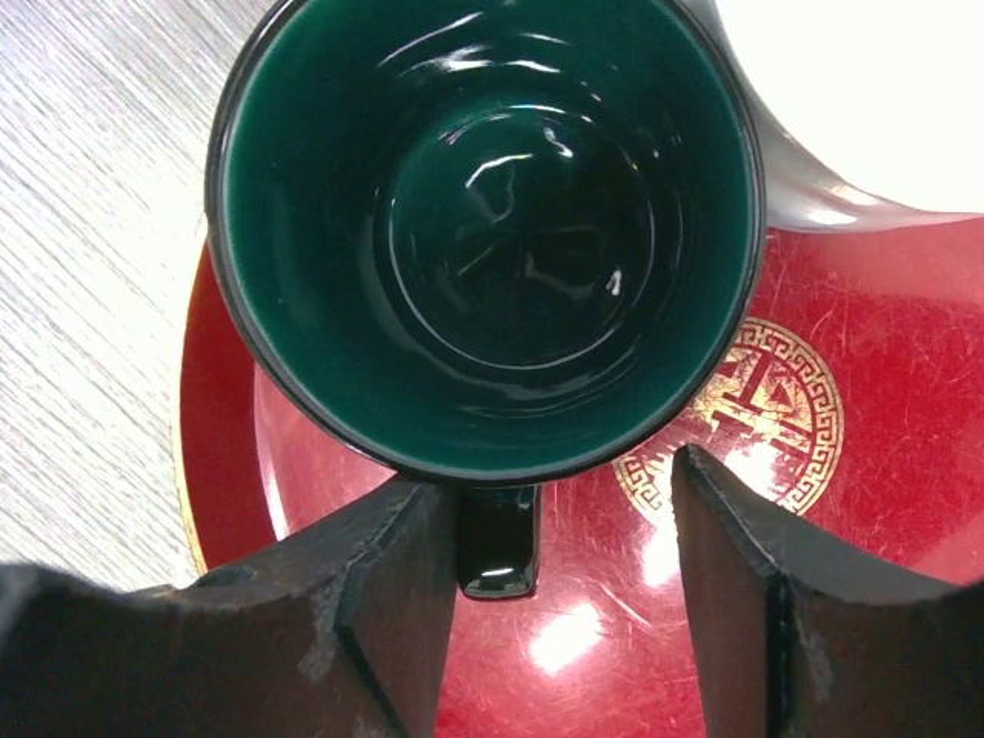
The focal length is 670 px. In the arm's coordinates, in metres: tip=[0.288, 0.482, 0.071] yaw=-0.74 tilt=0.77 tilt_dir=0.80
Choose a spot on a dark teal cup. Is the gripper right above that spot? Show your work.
Dark teal cup: pixel (483, 176)
Where the gripper would land: (567, 419)
Error right in the image ≈ -0.018 m
Error up in the image ≈ 0.061 m
Image right, in the arm's axes = (cos(yaw), sin(yaw)) = (cos(-0.74), sin(-0.74)) = (0.738, -0.674)
Image up, in the arm's axes = (-sin(yaw), cos(yaw)) = (0.674, 0.738)
Move = error right × image right + error up × image up = -0.018 × (0.738, -0.674) + 0.061 × (0.674, 0.738) = (0.028, 0.057) m
Target = tip + move = (0.288, 0.482) + (0.028, 0.057) = (0.316, 0.539) m
Length of the move = √(0.028² + 0.057²) = 0.064 m
Lined up (within 0.02 m)? 0.064 ≥ 0.02, so no
